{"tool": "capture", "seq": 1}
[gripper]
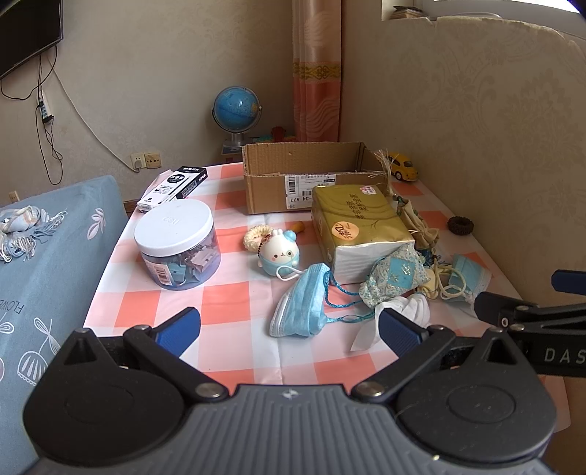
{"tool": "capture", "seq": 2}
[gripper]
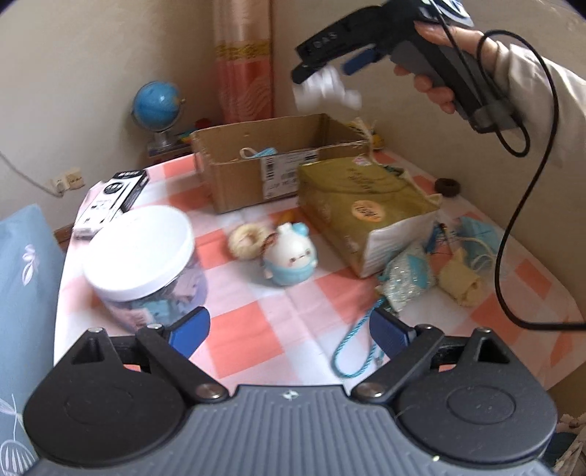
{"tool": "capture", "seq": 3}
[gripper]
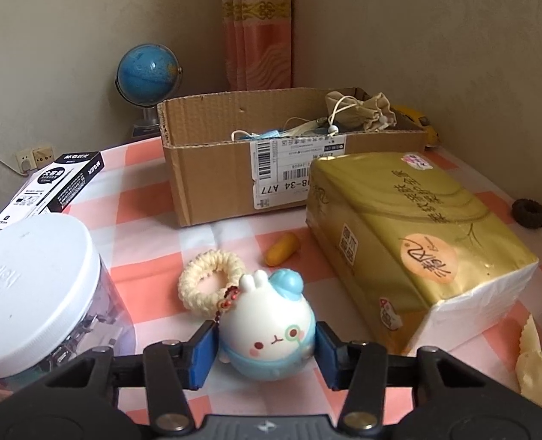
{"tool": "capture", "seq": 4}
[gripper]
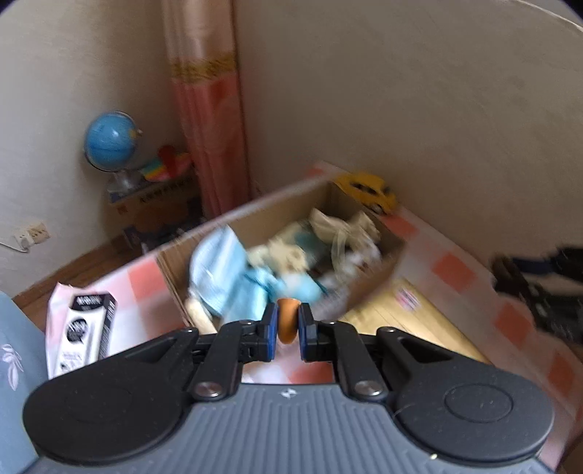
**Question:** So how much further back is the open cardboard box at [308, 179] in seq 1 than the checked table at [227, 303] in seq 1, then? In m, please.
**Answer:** 0.09 meters

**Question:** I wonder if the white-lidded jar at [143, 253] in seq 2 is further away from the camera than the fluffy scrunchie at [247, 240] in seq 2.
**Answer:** No

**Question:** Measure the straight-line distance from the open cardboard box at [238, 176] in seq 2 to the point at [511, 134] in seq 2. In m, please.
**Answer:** 0.38 meters

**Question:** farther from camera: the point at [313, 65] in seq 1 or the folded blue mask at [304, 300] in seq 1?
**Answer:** The point at [313, 65] in seq 1

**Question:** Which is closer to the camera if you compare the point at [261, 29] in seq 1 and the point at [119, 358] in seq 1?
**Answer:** The point at [119, 358] in seq 1

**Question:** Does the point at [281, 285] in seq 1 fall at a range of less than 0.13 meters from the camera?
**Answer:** No

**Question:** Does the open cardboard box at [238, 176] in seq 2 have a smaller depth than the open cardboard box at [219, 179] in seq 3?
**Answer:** No

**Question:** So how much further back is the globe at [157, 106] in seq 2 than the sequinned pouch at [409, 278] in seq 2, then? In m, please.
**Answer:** 0.62 meters

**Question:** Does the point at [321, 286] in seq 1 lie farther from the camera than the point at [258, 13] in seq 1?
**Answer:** No

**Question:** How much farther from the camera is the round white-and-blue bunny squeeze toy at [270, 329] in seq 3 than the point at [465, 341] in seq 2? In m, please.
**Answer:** 0.04 meters

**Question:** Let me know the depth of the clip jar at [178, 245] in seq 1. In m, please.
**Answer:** 0.27 meters

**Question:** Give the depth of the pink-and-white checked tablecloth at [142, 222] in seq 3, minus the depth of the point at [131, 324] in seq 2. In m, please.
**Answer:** 0.07 meters

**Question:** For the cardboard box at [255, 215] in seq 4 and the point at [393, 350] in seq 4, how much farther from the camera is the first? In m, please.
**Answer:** 0.23 meters

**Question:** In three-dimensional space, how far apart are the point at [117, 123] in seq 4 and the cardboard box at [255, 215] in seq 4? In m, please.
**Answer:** 0.74 meters

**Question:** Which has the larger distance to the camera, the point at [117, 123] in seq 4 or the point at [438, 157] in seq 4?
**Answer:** The point at [117, 123] in seq 4

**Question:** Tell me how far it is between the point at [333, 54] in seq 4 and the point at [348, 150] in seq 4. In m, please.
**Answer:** 0.18 meters

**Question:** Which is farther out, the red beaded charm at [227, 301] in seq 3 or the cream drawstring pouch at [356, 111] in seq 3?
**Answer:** The cream drawstring pouch

